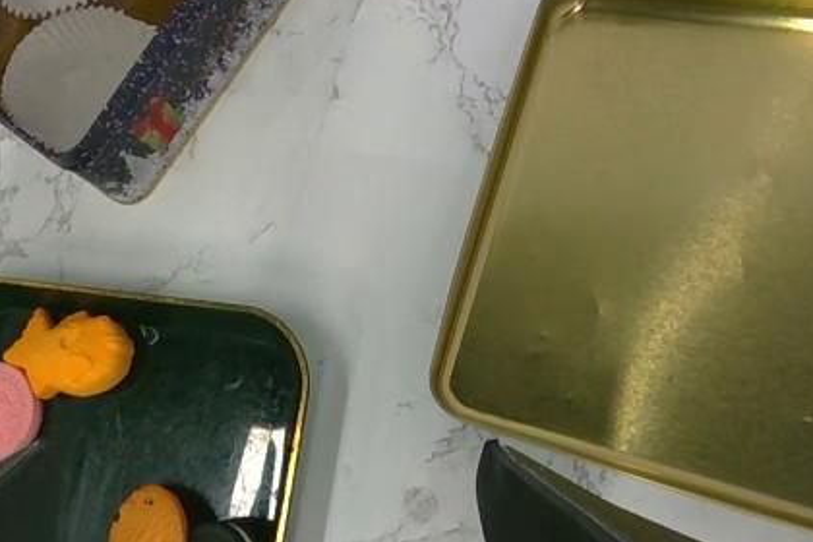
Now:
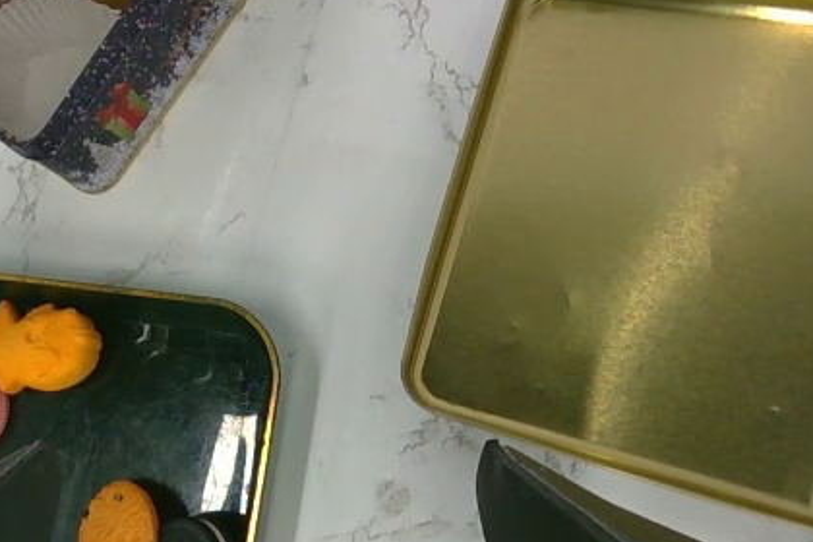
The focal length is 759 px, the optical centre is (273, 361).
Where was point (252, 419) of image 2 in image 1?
[281, 425]
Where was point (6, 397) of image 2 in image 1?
[40, 402]
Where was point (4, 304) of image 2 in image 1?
[40, 311]
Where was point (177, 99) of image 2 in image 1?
[210, 112]
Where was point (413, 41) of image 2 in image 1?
[443, 54]
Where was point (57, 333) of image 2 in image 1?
[90, 340]
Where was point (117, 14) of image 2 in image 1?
[153, 30]
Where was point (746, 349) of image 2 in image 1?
[778, 359]
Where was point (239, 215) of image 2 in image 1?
[269, 225]
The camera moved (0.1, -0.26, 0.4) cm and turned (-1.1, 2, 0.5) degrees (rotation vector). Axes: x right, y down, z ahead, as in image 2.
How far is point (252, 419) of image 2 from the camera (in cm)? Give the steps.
In image 1: (281, 425)
Lens distortion: small
With the camera's turn undone = (281, 425) rotated by (1.1, -2, -0.5) degrees = (255, 410)
Disparity in y = 410 - 419 = -9 px, too small to triangulate
Depth by eye: about 29.7 cm
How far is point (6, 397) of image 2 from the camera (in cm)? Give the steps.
In image 1: (40, 402)
Lens distortion: small
With the camera's turn undone = (40, 402) rotated by (1.1, -2, -0.5) degrees = (11, 390)
Disparity in y = 390 - 397 = -7 px, too small to triangulate
Depth by eye: about 32.8 cm
